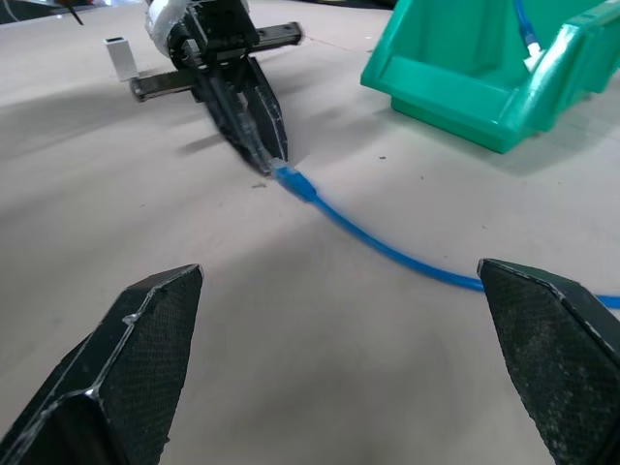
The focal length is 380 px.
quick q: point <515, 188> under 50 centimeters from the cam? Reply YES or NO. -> YES
